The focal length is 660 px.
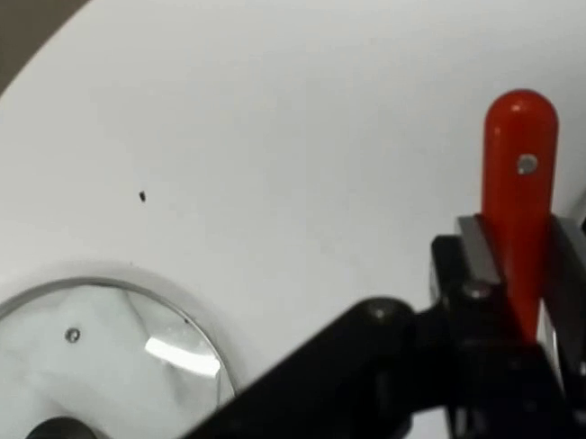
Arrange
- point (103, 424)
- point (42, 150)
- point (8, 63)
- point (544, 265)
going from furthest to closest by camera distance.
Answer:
point (8, 63), point (42, 150), point (103, 424), point (544, 265)

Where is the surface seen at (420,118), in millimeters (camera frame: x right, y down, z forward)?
(89, -71, 451)

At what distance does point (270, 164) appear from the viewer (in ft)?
1.59

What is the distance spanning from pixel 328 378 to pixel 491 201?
73 millimetres

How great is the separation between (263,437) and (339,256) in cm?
37.7

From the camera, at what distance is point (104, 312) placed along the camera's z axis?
501mm

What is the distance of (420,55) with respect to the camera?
17.69 inches

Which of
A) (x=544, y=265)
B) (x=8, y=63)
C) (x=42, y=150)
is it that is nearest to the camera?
(x=544, y=265)

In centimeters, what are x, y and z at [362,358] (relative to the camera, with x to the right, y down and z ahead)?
(1.1, 2.3, 10.9)

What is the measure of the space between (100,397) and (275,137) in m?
0.22

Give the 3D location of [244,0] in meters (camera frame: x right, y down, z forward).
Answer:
(-0.035, -0.160, 0.485)

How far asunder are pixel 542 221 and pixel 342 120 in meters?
0.32

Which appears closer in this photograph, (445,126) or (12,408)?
(445,126)

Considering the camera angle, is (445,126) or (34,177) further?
(34,177)

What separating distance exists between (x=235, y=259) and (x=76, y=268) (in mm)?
124

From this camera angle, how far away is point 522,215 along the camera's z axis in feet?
0.50

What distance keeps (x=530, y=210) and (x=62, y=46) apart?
457 mm

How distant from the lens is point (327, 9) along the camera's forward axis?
18.42 inches

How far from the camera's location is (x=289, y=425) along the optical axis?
9.6 cm

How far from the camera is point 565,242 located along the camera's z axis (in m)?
0.14

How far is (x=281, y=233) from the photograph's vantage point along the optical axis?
48.2 cm

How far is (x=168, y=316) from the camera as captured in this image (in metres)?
0.50

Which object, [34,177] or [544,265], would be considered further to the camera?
[34,177]
